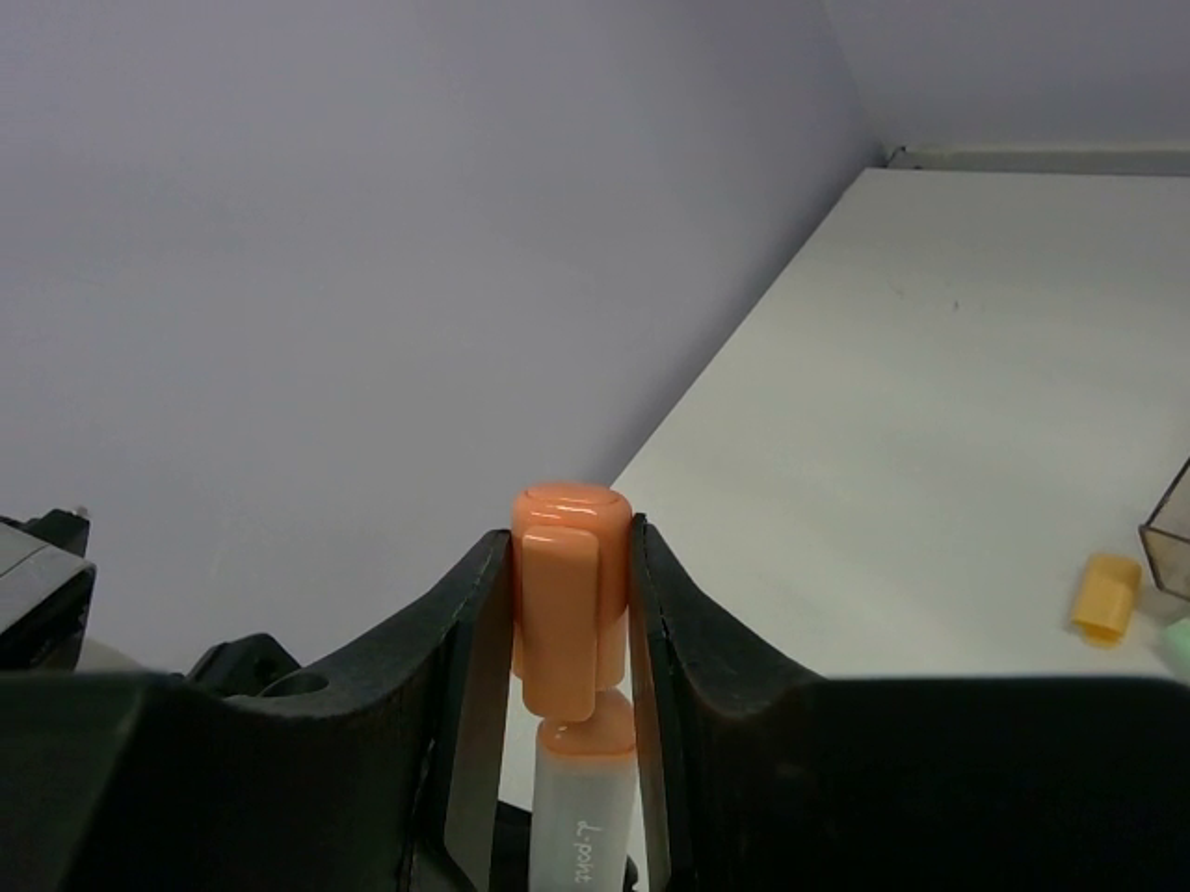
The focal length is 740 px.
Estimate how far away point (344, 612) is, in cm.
58.8
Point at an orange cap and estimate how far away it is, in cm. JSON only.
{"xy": [568, 524], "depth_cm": 13.6}
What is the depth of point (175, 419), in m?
0.479
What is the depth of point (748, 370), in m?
0.633
